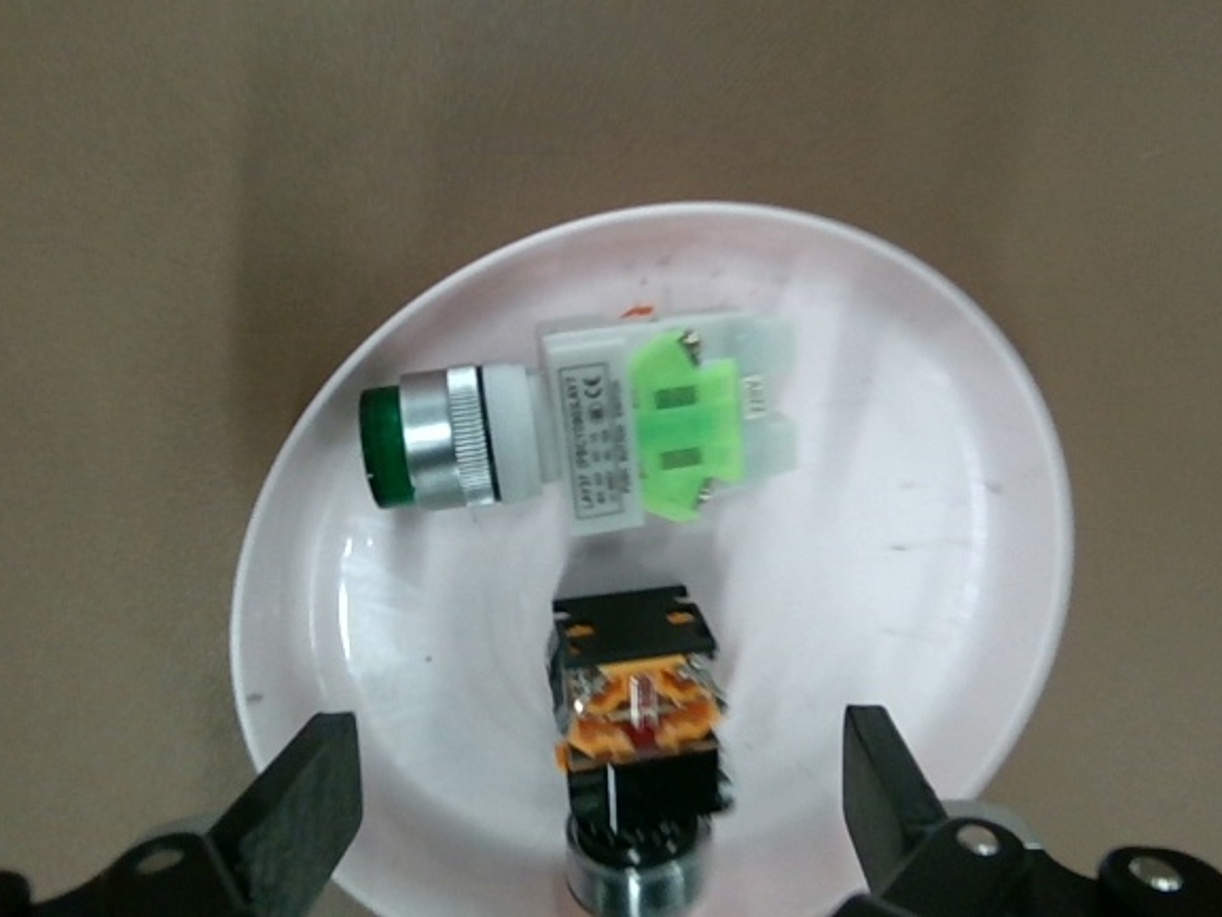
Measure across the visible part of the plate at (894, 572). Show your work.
Actual size ≈ 18.2 cm
Opposite edges: (240, 560), (1068, 560)
Size in the image = 1068 − 240 = 828 px
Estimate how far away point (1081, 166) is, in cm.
18.7
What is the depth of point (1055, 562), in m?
0.196
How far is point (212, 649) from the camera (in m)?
0.175
